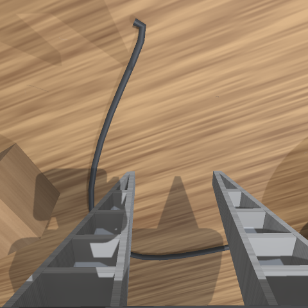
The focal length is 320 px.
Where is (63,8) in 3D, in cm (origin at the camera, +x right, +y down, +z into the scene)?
(-5.6, -8.9, 19.4)

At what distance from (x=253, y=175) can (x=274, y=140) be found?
0.107 feet

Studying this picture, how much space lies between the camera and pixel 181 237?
0.917ft

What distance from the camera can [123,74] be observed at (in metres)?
0.21

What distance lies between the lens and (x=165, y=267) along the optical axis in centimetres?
29.7

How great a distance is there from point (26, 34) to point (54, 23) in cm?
2.0

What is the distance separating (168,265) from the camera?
0.30 m

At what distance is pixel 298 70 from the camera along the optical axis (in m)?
0.21

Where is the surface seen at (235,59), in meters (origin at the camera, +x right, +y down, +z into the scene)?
(0.054, -0.062, 0.209)

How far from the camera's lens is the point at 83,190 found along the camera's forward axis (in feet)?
0.84

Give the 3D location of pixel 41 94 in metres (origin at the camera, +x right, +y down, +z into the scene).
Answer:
(-0.078, -0.041, 0.219)

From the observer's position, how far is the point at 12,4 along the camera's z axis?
0.631ft

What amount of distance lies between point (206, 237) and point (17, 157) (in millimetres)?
169

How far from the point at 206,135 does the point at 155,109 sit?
43mm

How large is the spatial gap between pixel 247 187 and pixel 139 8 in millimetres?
156

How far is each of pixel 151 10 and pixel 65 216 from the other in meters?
0.17

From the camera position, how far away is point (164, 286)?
309 mm

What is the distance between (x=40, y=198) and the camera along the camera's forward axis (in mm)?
230
